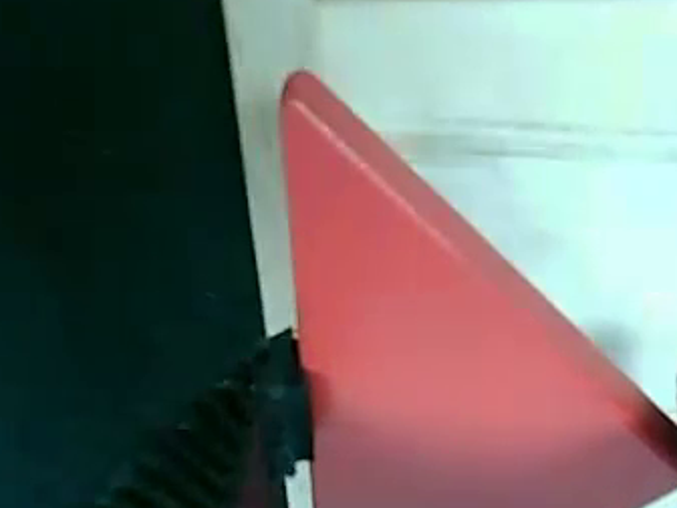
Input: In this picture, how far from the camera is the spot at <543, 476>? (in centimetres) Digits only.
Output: 12.2
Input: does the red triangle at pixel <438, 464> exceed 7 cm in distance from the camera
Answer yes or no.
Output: yes
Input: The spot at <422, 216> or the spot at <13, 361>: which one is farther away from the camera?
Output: spot at <13, 361>
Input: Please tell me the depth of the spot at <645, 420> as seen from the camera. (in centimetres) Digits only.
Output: 11.4
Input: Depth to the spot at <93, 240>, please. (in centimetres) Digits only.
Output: 14.6
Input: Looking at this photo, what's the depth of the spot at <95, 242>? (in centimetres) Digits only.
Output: 14.7
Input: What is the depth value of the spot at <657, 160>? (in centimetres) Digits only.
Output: 13.3
